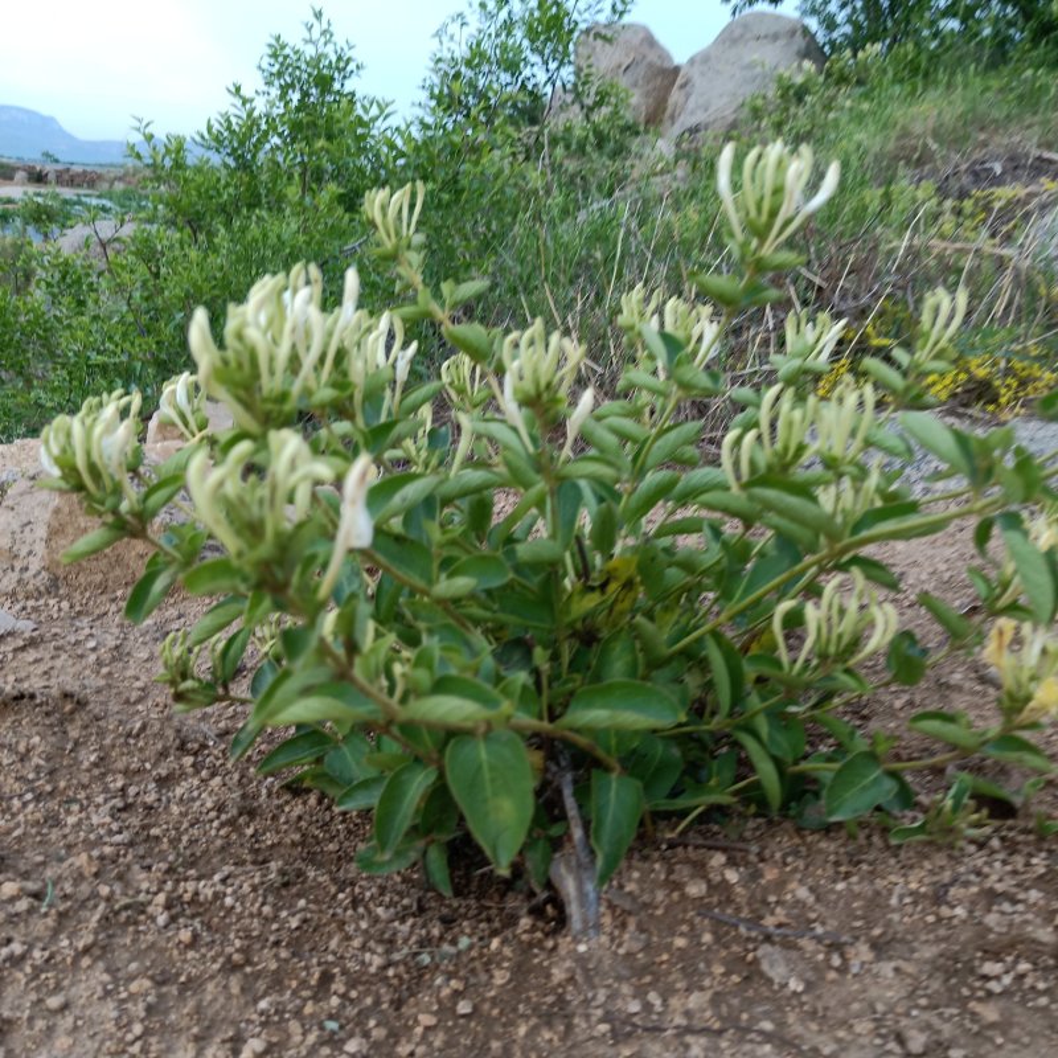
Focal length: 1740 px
**Question:** distance camera the dead twig at x=776, y=929
A. 73.6 cm
B. 27.6 cm
C. 16.9 cm
D. 45.1 cm
**Answer:** A

**Question:** Need the closer of the green leaf at x=492, y=791 and the white flower bud at x=351, y=520 to the camera.
A. the white flower bud
B. the green leaf
**Answer:** A

**Question:** Can you estimate how far the white flower bud at x=351, y=520 is from the green leaf at x=492, y=791?
A. 8.3 cm
B. 5.0 cm
C. 13.9 cm
**Answer:** C

**Question:** I need to know which of the spot at pixel x=152, y=730 and the spot at pixel x=782, y=861 is farther from the camera.
A. the spot at pixel x=782, y=861
B. the spot at pixel x=152, y=730
**Answer:** B

**Question:** From where this photo was taken, how far away is the spot at pixel x=552, y=581?
A. 35.1 cm
B. 74.5 cm
C. 16.6 cm
**Answer:** B

**Question:** Would the spot at pixel x=505, y=640 be more than 100 cm from the camera in this shot?
A. No
B. Yes
**Answer:** A

